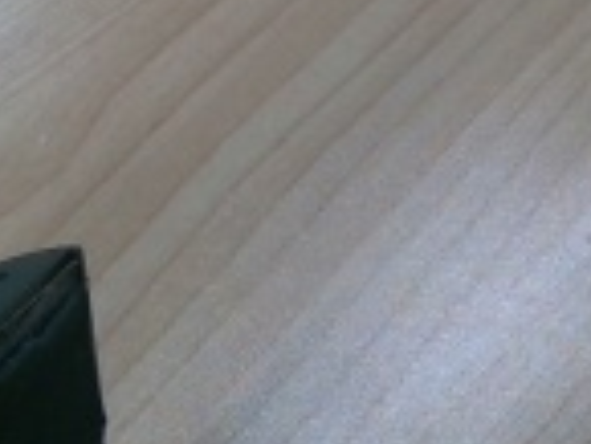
Tell me the distance between the camera and the spot at pixel [540, 34]. 153 millimeters
The table @ [389, 67] is how far from the spot at pixel [230, 230]? 40 millimeters
what is distance of the spot at pixel [507, 242] to the camera 132 millimeters
between the table @ [389, 67] and the spot at pixel [226, 417] which is further from camera The table @ [389, 67]
Tell me how far into the scene the spot at pixel [527, 67] sits, measured from the camera. 149 millimeters
